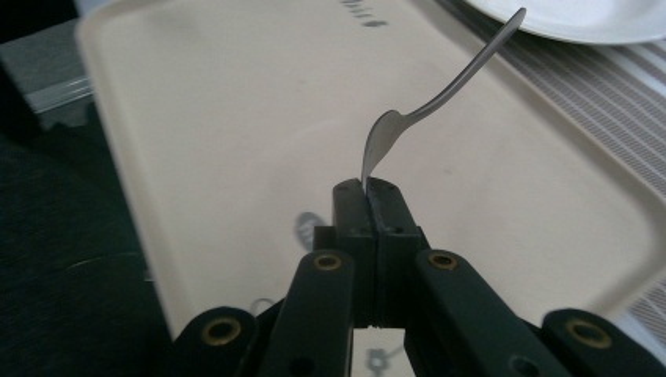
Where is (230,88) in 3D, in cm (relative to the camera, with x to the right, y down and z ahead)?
(-7.5, -7.3, 25.1)

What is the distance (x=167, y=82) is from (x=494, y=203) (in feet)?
0.797

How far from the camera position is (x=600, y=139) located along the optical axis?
231 millimetres

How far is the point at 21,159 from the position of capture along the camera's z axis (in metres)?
0.222

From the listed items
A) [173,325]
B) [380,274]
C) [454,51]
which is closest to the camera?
[380,274]

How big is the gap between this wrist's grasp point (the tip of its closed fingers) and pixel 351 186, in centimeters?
1.6

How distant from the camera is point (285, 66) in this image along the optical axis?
0.262 meters

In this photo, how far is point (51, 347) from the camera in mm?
176

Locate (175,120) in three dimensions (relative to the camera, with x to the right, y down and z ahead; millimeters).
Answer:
(-110, -47, 237)

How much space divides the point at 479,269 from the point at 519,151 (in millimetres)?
88

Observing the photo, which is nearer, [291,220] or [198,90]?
[291,220]

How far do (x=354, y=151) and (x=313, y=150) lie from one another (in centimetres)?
2.7

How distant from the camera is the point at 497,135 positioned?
22.9 centimetres

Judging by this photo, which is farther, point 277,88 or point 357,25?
point 357,25

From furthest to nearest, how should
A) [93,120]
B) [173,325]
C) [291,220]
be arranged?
[93,120], [291,220], [173,325]

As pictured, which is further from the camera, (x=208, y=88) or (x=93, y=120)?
(x=93, y=120)

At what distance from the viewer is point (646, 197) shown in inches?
7.79

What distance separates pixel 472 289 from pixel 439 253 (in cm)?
1.4

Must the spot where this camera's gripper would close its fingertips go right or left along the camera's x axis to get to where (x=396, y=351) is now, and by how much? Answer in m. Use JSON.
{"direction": "right", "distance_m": 0.023}

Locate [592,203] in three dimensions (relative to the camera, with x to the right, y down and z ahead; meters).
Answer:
(0.157, 0.009, 0.204)

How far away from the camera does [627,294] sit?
173mm

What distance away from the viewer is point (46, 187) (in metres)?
0.219

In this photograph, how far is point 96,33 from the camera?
0.278m

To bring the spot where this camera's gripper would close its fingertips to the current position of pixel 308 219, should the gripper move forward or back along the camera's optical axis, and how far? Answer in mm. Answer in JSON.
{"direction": "forward", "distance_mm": 89}

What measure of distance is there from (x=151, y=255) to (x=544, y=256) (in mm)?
216

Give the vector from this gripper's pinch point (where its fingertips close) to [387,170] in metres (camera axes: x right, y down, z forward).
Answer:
(0.026, -0.018, 0.105)

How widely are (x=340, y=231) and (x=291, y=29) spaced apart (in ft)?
0.810
